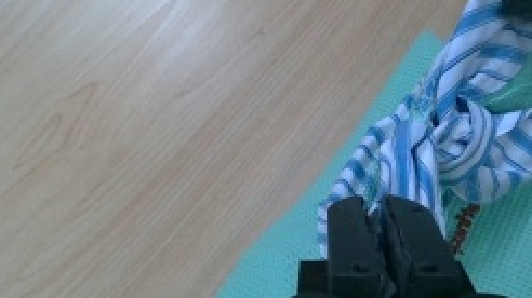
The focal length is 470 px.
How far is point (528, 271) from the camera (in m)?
0.187
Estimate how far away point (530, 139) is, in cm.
15.7
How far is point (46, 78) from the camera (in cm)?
25.9
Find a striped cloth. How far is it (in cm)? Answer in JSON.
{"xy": [444, 150], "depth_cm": 13.7}
